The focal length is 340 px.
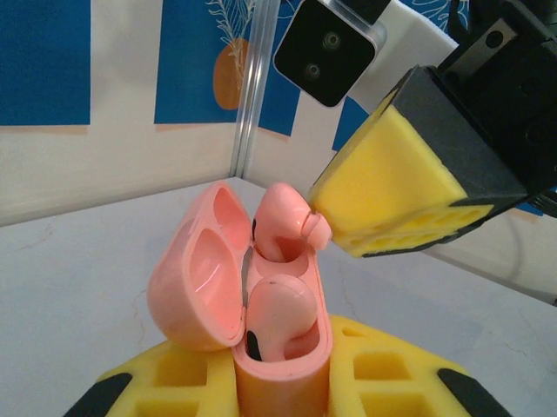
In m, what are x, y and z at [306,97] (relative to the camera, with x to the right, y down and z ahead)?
(0.064, -0.254, 0.786)

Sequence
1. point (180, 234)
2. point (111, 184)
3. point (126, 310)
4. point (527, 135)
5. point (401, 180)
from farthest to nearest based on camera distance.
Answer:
1. point (111, 184)
2. point (126, 310)
3. point (527, 135)
4. point (401, 180)
5. point (180, 234)

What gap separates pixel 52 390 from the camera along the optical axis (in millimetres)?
265

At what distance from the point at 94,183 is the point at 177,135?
0.637ft

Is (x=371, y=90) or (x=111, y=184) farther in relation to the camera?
(x=111, y=184)

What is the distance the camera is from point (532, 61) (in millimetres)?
120

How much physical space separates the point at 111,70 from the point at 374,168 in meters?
0.572

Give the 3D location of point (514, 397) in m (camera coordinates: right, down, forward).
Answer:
(0.248, 0.200, 0.357)

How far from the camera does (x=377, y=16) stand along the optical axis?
15.0 cm

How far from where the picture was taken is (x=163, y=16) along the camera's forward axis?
586 millimetres

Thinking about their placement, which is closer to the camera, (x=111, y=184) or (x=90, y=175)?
(x=90, y=175)

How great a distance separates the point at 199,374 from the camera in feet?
0.226

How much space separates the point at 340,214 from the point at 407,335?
0.377 m

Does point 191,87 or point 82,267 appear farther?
point 191,87

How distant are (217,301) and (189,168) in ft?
2.388

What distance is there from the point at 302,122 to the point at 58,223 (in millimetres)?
535

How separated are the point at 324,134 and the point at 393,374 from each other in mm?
745

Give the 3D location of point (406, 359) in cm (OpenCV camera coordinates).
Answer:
(2.5, 3.0, 6.6)

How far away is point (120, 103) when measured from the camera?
1.884ft

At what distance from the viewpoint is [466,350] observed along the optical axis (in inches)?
16.22

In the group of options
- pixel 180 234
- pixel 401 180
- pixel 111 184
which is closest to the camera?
pixel 180 234

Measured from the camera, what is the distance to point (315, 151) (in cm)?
79.8

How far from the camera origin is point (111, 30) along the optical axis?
1.714ft
